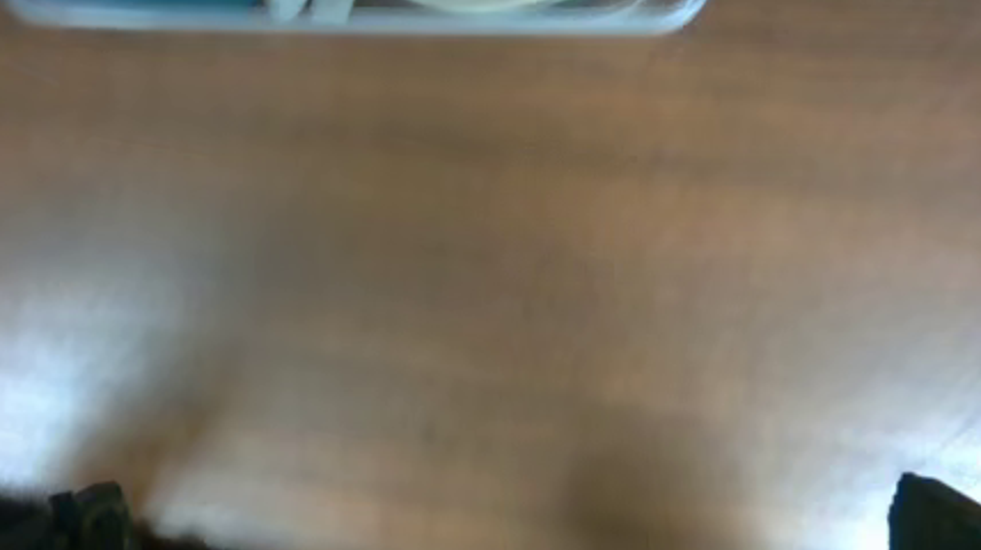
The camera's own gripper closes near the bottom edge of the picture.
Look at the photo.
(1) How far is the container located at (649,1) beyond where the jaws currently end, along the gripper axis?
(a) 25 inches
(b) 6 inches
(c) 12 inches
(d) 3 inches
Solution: c
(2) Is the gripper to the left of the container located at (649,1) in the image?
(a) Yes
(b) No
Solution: a
